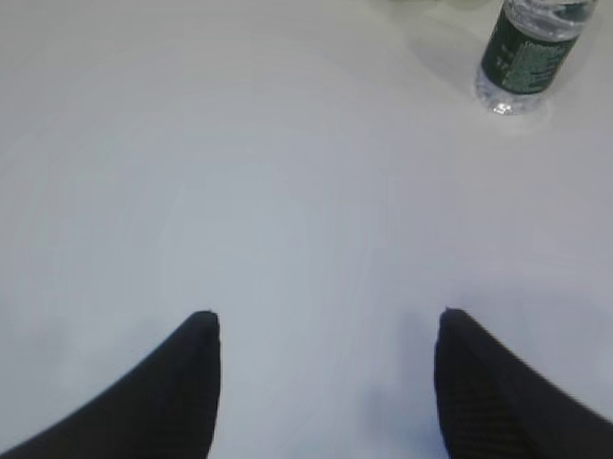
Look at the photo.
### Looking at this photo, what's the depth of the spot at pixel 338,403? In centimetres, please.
Looks like 32.9 cm.

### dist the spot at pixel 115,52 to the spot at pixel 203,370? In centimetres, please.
Looks like 42.3 cm.

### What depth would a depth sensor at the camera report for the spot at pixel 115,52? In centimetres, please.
45.7 cm, roughly.

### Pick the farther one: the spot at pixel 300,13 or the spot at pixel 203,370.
The spot at pixel 300,13 sits farther back.

